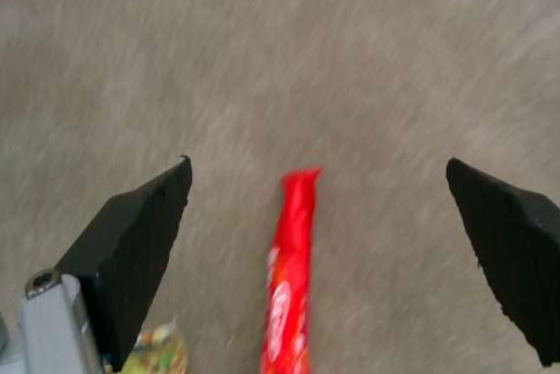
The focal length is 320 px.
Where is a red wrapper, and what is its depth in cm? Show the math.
Location: (288, 283)
Edges: (267, 270), (309, 272)
Span in the image = √((309 − 267)² + (272 − 270)²) = 42 px
Physical span ≈ 3.8 cm
Depth = focal length × physical span / span in the image = 320 × 3.8 / 42 = 29.0 cm
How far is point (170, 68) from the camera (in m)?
0.416
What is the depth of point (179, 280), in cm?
33.2
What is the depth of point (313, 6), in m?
0.445
